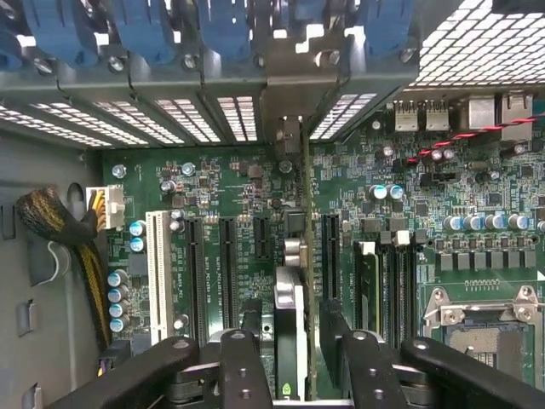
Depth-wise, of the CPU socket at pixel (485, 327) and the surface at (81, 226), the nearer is the surface at (81, 226).
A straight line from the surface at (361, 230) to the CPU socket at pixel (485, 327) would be 3.9 inches long.
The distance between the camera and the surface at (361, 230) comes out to 8.0 inches.
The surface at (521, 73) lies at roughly 6.0 inches from the camera.
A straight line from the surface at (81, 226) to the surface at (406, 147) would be 7.1 inches long.
